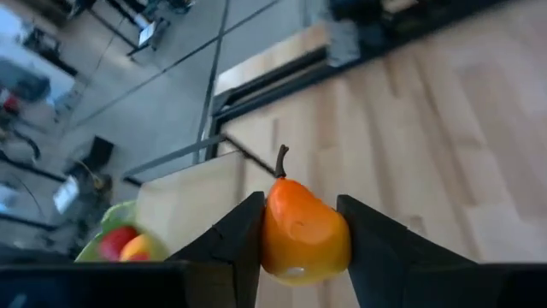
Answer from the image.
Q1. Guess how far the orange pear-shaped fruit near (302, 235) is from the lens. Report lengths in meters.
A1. 0.083 meters.

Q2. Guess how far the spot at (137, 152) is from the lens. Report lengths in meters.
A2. 2.775 meters.

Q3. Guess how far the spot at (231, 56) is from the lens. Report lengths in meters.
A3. 2.620 meters.

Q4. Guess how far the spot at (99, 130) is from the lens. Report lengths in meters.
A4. 3.588 meters.

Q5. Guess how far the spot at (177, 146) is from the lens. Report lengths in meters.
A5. 2.405 meters.

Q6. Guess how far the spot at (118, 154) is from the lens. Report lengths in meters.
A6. 2.986 meters.

